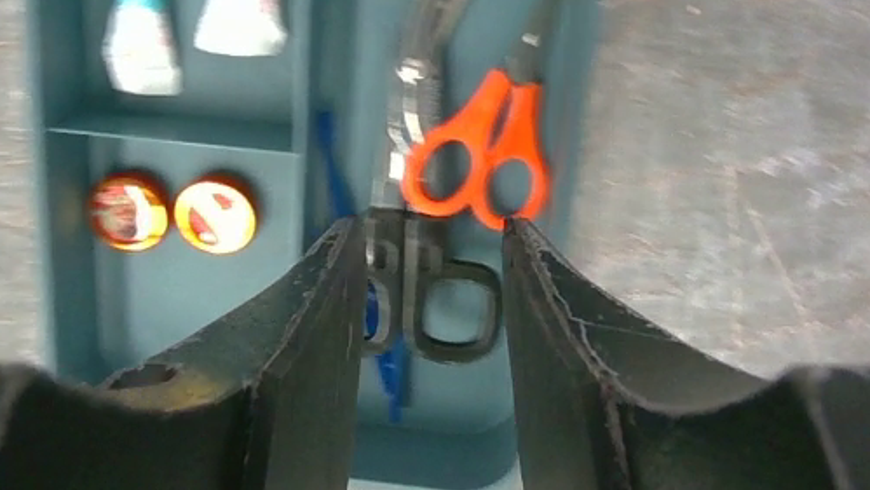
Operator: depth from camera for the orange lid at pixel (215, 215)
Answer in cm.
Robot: I'd say 23.8 centimeters.
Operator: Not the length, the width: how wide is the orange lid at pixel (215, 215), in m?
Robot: Probably around 0.025 meters.
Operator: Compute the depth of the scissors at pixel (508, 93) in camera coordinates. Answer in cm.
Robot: I'd say 22.6 centimeters.
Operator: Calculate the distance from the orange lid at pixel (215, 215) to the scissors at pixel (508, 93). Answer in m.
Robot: The distance is about 0.099 meters.
